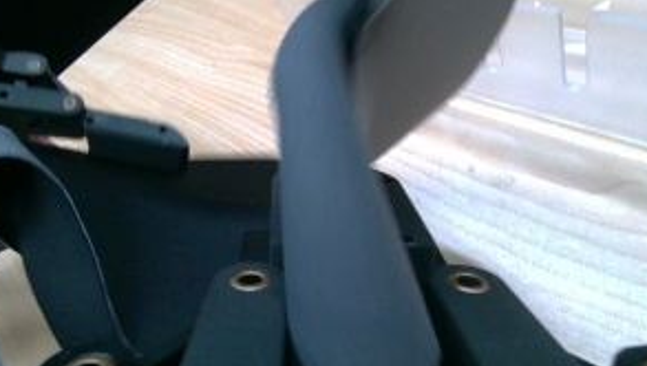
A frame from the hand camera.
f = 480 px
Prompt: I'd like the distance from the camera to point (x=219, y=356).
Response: Point (x=219, y=356) has a depth from the camera of 2.4 inches.

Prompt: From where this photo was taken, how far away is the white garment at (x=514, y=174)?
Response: I don't see a white garment.

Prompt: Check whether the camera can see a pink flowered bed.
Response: no

